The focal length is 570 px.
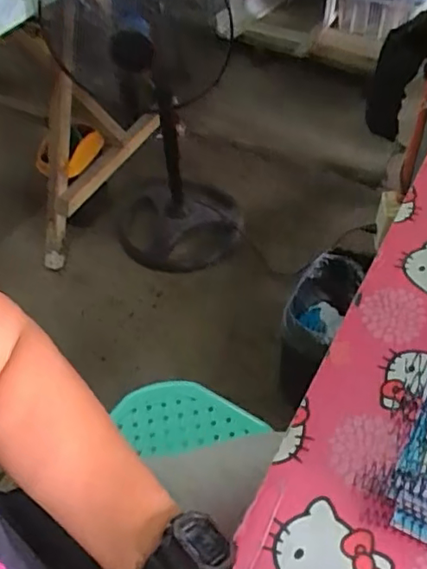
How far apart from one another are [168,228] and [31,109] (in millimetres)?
728

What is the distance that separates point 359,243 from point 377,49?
1.07 meters

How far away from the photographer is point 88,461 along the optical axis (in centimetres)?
33.1

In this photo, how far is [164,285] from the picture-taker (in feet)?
5.55

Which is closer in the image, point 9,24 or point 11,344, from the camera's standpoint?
point 11,344

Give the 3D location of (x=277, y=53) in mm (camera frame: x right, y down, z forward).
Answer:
(262, -959, 2368)

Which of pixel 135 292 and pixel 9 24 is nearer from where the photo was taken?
pixel 9 24

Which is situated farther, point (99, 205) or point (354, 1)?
point (354, 1)

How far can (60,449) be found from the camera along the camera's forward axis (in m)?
0.33

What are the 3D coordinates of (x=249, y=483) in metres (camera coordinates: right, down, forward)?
(0.032, 0.181, 0.514)

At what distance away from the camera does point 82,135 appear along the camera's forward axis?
65.51 inches

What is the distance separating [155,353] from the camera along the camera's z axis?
159.5 centimetres

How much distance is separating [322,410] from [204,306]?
119.5 centimetres

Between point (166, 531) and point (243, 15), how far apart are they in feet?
8.23

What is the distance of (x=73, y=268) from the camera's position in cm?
177.0

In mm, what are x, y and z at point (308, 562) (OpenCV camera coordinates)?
(71, 208, 426)

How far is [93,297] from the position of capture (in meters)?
1.67

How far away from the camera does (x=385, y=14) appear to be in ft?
7.76

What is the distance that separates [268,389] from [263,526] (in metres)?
1.16

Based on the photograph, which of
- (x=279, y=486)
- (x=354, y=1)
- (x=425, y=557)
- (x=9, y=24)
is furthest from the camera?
(x=354, y=1)

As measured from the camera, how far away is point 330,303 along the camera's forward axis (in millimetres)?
1357

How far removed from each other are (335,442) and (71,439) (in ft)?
0.80

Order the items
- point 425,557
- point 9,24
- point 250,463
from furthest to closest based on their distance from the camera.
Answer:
point 9,24
point 250,463
point 425,557
